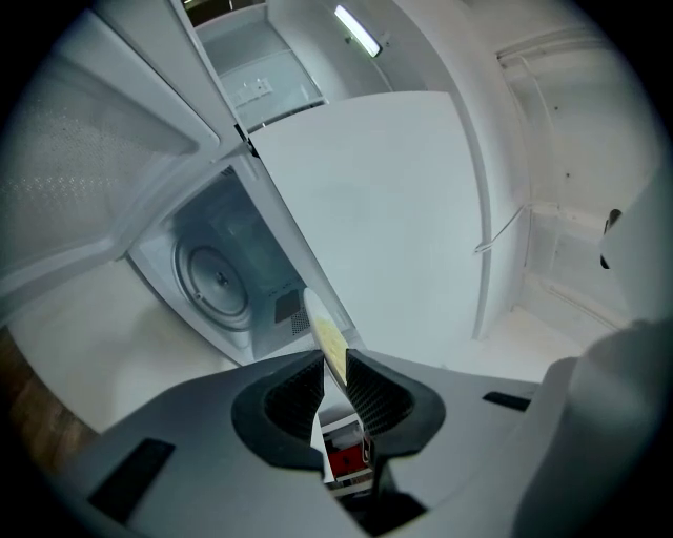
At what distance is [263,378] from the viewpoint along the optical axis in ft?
0.210

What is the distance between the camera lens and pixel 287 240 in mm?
208

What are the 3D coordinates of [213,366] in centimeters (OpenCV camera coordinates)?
(-24.8, 19.2, 24.7)

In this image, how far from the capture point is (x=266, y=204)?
0.181m

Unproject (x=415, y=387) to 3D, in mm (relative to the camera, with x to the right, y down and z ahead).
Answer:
(35, 51, 57)

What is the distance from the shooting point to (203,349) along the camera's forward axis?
0.798 ft

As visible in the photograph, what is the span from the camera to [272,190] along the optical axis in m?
0.177

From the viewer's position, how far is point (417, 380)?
0.061 m

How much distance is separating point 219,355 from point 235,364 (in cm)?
4.0

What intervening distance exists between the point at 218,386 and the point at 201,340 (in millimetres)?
306

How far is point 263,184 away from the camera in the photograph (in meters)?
0.170

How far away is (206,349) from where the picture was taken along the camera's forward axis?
25.2 centimetres

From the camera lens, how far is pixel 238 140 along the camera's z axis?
5.29 inches

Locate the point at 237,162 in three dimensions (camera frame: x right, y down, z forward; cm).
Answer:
(-11.9, -13.0, 15.0)
